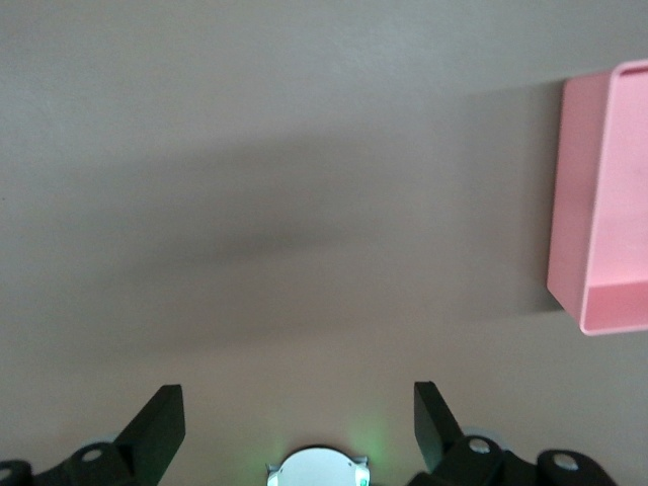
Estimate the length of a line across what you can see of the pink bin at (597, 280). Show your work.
Real size: about 31.6 cm
Opposite edges: (597, 73), (597, 333)
Apparent size = 333 - 73 = 260 px
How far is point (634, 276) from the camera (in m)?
0.573
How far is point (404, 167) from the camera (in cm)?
52.4
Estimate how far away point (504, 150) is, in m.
0.515
